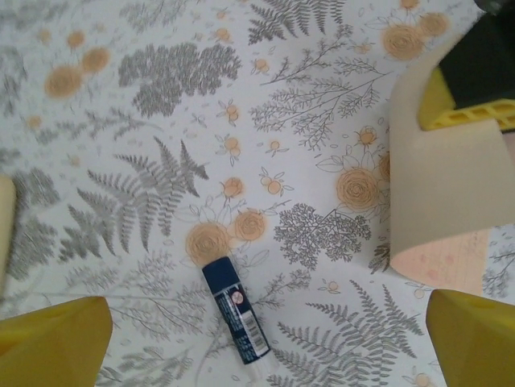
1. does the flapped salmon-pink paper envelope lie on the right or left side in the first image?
Right.
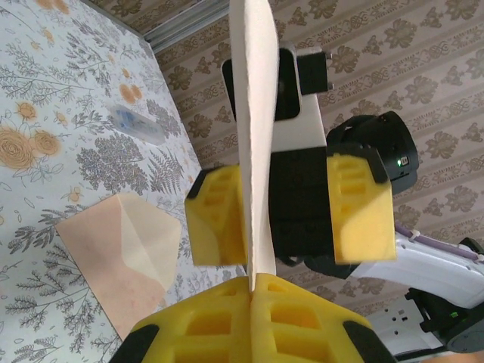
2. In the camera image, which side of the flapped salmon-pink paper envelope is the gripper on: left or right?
Right.
